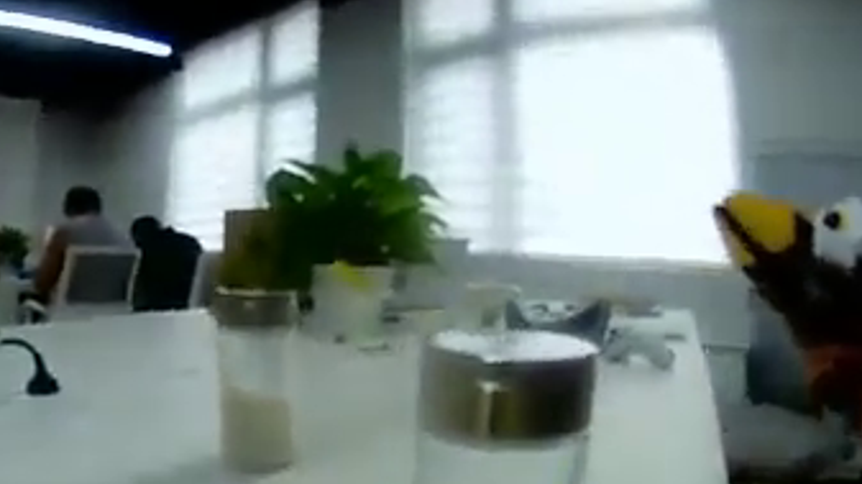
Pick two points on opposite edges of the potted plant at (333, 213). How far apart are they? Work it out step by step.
True size ≈ 31.1 cm
Opposite edges: (284, 166), (393, 270)
Apparent size = √((393 - 284)² + (270 - 166)²) = 151 px
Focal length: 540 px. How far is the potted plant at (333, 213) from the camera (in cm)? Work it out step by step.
Depth = focal length × true size / apparent size = 540 × 31.1 / 151 = 111.2 cm
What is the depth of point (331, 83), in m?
3.154
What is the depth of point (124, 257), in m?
2.435
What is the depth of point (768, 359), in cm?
130.3
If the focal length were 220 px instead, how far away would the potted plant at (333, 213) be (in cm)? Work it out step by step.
Depth = focal length × true size / apparent size = 220 × 31.1 / 151 = 45.3 cm
